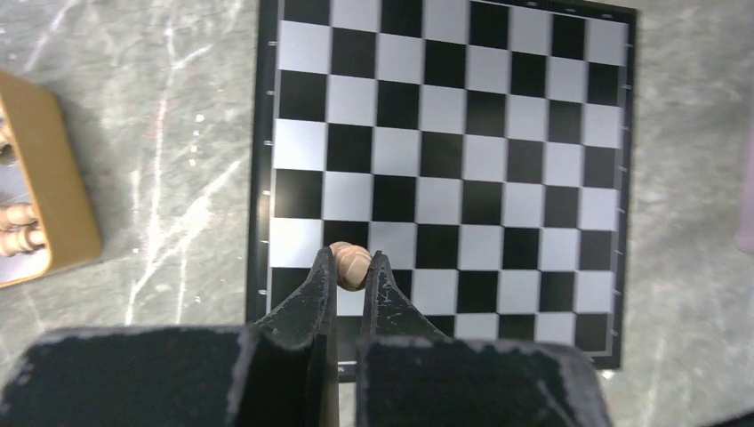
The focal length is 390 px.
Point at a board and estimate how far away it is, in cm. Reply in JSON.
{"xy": [444, 116], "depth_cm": 26.5}
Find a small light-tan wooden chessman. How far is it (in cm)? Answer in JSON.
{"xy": [22, 236], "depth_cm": 21.7}
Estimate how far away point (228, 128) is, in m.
0.255
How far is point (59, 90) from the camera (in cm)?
23.5
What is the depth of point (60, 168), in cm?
22.0
